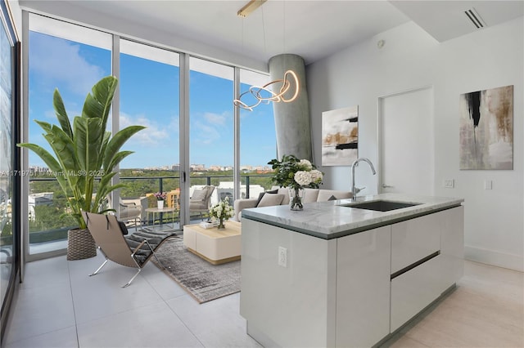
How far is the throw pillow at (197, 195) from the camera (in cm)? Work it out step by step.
Endpoints: (190, 196), (206, 194)
Real size ~ 29.4 cm
Size in pixels = sqrt((206 - 190)**2 + (196 - 194)**2) = 16 px
Focal length ~ 280 px
Distance = focal length * real size / size in pixels = 280 * 29.4 / 16 = 514.5 cm
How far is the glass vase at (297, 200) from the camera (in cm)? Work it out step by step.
Endpoints: (297, 187), (296, 210)
Real size ~ 16.5 cm
Size in pixels = sqrt((297 - 296)**2 + (210 - 187)**2) = 23 px
Distance = focal length * real size / size in pixels = 280 * 16.5 / 23 = 200.9 cm
